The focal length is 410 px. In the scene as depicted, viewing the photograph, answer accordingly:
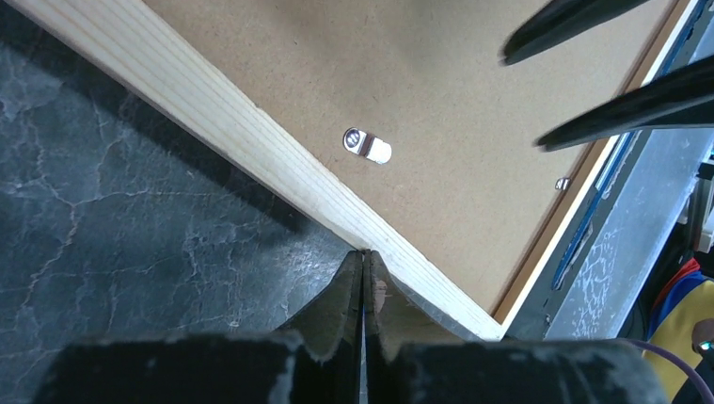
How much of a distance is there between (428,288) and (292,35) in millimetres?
123

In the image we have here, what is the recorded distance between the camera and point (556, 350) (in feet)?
0.10

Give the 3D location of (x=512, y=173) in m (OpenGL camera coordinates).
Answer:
(0.088, 0.016, -0.228)

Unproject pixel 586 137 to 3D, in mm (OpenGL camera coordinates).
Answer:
(59, 17, -104)

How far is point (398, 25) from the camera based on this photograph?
0.14 m

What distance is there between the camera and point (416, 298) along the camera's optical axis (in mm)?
201

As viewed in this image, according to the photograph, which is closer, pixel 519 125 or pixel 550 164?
pixel 519 125

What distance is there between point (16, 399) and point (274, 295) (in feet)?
0.24

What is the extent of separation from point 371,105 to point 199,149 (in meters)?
0.06

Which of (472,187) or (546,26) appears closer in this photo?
(546,26)

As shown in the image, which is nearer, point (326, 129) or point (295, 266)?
point (326, 129)

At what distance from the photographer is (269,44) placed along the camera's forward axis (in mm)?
110

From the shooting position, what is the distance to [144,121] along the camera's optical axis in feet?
0.34

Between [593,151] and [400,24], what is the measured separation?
223mm

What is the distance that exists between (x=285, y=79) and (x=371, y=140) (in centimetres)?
4.2

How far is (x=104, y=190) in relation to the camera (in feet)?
0.34

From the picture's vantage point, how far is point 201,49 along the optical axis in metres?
0.10

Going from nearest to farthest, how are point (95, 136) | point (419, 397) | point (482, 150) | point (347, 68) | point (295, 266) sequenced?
point (419, 397) → point (95, 136) → point (347, 68) → point (295, 266) → point (482, 150)

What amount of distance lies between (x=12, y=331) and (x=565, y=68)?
0.865 feet

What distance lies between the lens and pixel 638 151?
1.324 ft

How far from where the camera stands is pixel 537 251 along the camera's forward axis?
0.904 feet

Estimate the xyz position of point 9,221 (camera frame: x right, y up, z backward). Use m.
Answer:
(-0.078, -0.004, -0.092)

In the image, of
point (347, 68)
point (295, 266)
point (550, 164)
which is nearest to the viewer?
point (347, 68)
